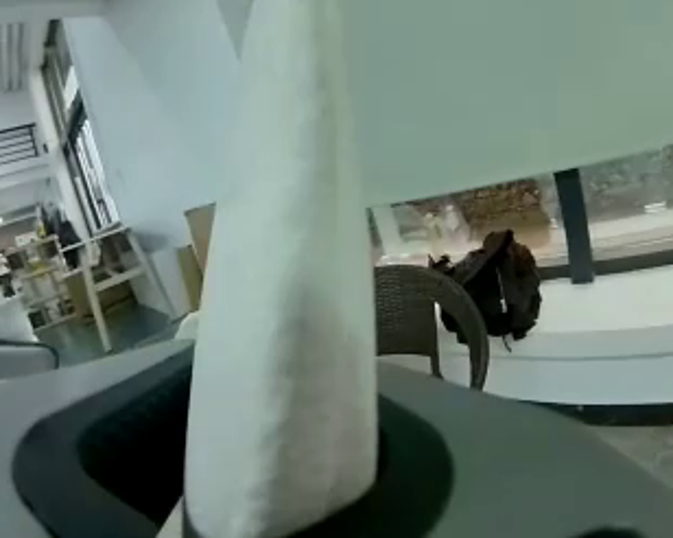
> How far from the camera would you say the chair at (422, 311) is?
99.7 cm.
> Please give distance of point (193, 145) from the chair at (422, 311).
136.2 cm.
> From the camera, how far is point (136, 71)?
155.9 cm.
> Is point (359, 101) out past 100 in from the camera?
Nope.
